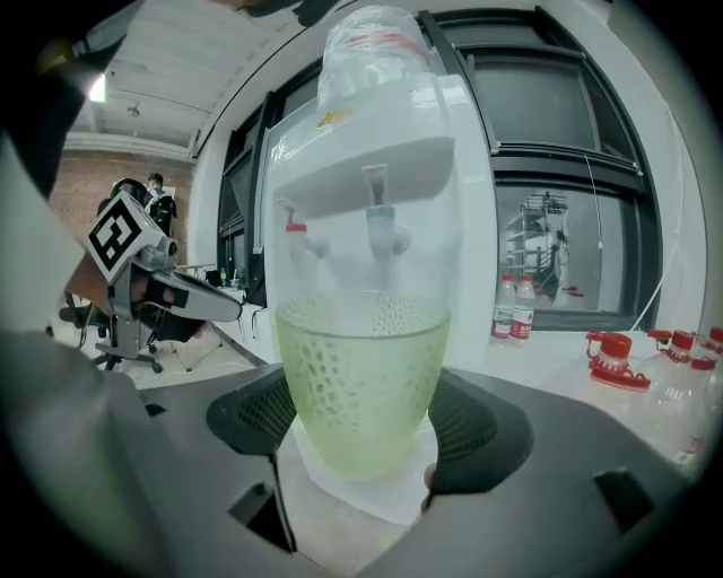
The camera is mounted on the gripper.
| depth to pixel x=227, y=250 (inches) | 72.9 |
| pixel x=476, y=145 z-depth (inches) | 4.3 |
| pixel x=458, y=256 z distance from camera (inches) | 5.4 |
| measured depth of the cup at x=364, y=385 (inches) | 2.1 |
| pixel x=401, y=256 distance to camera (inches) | 7.4 |
